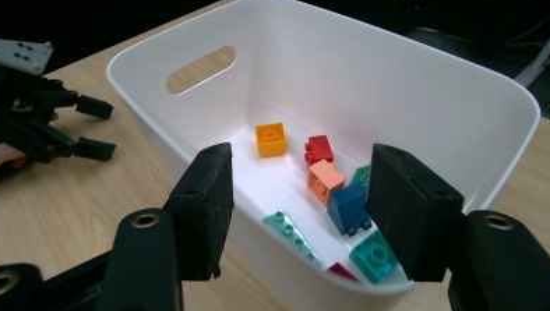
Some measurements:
Q: The surface at (x=13, y=50) is how far from the camera?
(A) 1.779 m
(B) 0.965 m
(C) 0.284 m
(D) 0.524 m
A: C
Q: Can you tell how far the surface at (x=191, y=221) is from the camera?
(A) 0.075 m
(B) 0.148 m
A: A
Q: What distance is the surface at (x=466, y=85) from the camera at?
(A) 0.437 m
(B) 0.213 m
(C) 0.104 m
(D) 0.050 m
A: B
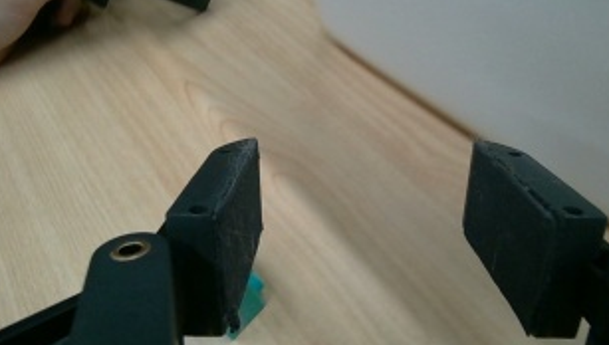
Q: The surface at (x=572, y=161) is how far from the camera?
(A) 0.108 m
(B) 0.157 m
A: B
Q: Can you tell how far the surface at (x=536, y=151) is from the camera?
(A) 0.169 m
(B) 0.332 m
A: A
Q: What distance is the surface at (x=185, y=171) from the camera at?
(A) 1.865 m
(B) 0.927 m
(C) 0.229 m
(D) 0.460 m
A: C
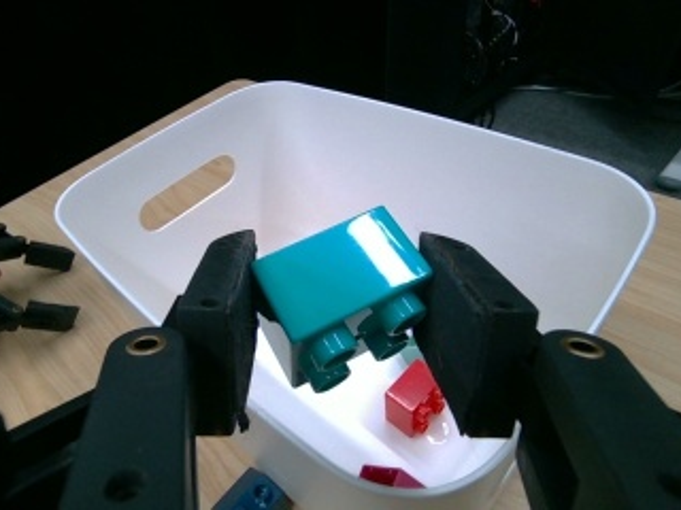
Q: The surface at (x=458, y=443) is how far from the camera?
(A) 0.087 m
(B) 0.278 m
(C) 0.189 m
(D) 0.128 m
A: B
Q: Can you tell how far the surface at (x=560, y=47) is from the camera?
(A) 1.727 m
(B) 0.770 m
(C) 1.154 m
(D) 2.587 m
A: A
Q: What distance is the surface at (x=662, y=141) from the camera at?
(A) 2.961 m
(B) 5.447 m
(C) 1.609 m
A: C
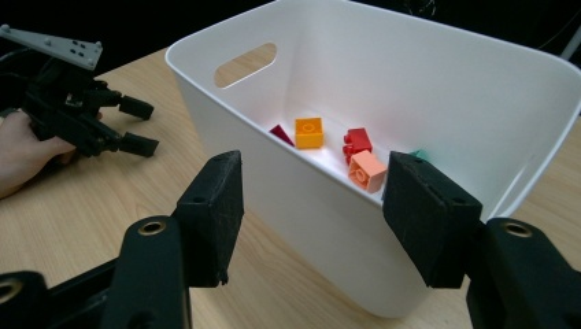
Q: The surface at (x=272, y=257) is how far from the camera?
(A) 0.179 m
(B) 0.411 m
(C) 0.271 m
A: C
Q: Can you tell how far the surface at (x=270, y=162) is from the camera?
(A) 0.298 m
(B) 0.181 m
(C) 0.066 m
(D) 0.109 m
A: B
Q: What distance is the surface at (x=188, y=143) from the camera at?
(A) 0.385 m
(B) 0.767 m
A: A
